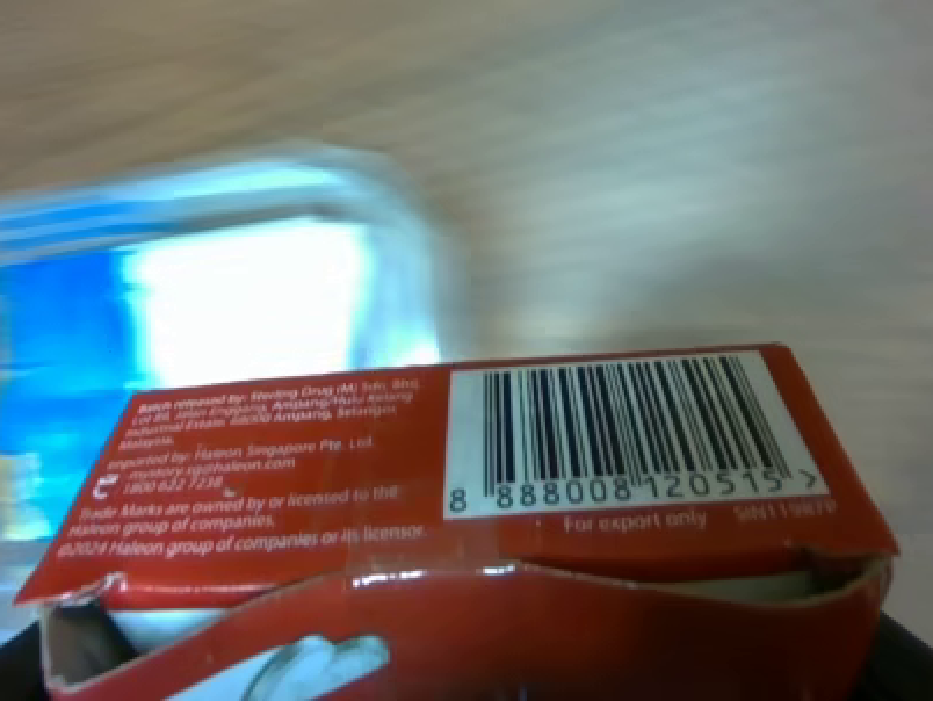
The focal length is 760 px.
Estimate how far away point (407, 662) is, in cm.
6.4
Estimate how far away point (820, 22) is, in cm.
26.2
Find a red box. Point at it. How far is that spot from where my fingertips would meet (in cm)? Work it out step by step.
Where the fingertips would meet: pixel (462, 556), depth ≈ 9.5 cm
Red box: pixel (581, 528), depth ≈ 6.3 cm
Ahead = object depth − fingertip depth = 6.3 − 9.5 = -3.2 cm
Right of the fingertips ≈ 1.0 cm
Down from the fingertips ≈ -1.4 cm
Straight-line distance = √(ahead² + right² + down²) = √((-3.2)² + 1.0² + (-1.4)²) = 3.6 cm
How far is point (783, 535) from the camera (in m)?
0.061
